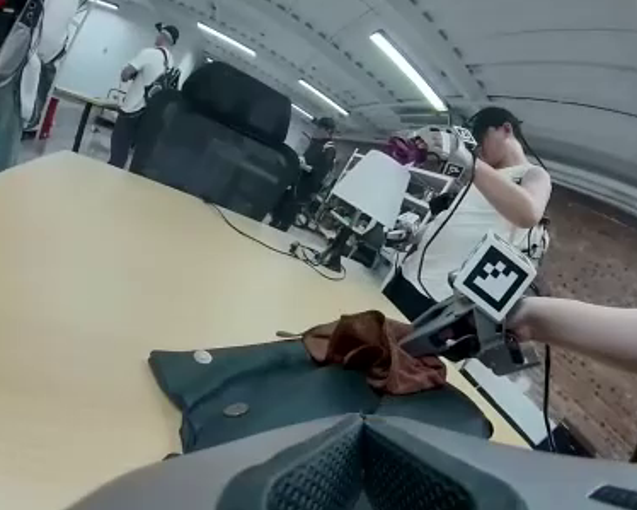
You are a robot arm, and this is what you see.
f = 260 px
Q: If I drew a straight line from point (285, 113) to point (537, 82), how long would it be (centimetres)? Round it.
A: About 252 centimetres, straight-line.
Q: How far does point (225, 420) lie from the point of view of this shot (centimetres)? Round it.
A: That's 15 centimetres.
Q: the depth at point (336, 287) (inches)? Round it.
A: Point (336, 287) sits about 25 inches away.
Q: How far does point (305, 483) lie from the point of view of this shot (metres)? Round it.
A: Estimated at 0.06 metres.
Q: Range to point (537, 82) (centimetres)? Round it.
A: Roughly 167 centimetres from the viewpoint.
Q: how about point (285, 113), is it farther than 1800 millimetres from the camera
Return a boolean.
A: false
